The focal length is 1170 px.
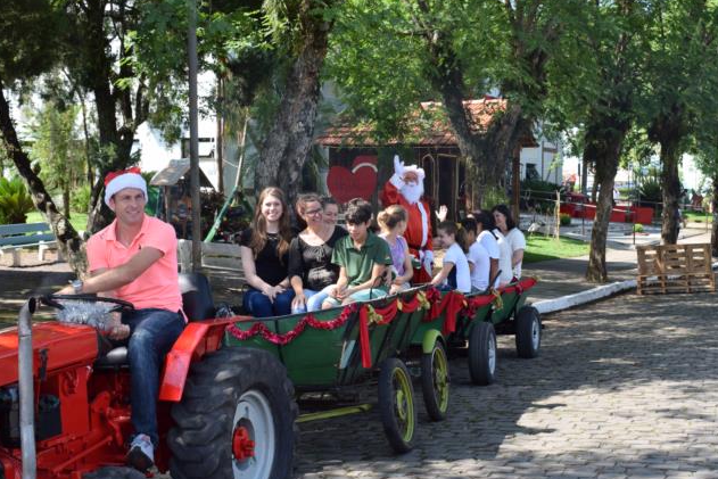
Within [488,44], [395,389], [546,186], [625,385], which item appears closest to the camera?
[395,389]

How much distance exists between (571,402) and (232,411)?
523cm

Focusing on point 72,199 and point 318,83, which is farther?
point 72,199

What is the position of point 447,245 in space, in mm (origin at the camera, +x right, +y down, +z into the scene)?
(893, 57, 11750)

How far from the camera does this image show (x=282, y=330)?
762 centimetres

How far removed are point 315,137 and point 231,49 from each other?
17.3 m

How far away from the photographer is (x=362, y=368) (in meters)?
8.27

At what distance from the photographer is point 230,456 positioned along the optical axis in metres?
5.80

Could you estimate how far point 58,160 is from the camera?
3872cm

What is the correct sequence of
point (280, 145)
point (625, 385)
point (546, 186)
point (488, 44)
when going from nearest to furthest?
point (625, 385), point (280, 145), point (488, 44), point (546, 186)

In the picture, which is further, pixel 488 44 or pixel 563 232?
pixel 563 232

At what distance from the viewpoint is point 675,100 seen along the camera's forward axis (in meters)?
22.3

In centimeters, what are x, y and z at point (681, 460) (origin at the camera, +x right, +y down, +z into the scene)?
(219, 150, 796)

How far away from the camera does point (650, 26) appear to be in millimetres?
21596

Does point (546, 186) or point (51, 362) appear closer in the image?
point (51, 362)

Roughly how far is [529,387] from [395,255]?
182 cm

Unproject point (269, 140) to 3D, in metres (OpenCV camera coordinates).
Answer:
(-1.12, -1.24, 14.53)

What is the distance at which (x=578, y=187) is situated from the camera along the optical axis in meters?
78.0

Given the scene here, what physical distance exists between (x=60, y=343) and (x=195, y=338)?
0.91 m

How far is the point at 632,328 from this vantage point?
16645mm

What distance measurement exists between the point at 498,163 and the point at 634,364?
8019 mm

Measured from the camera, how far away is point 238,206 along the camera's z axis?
110 ft

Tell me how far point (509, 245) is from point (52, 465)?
8.89 meters
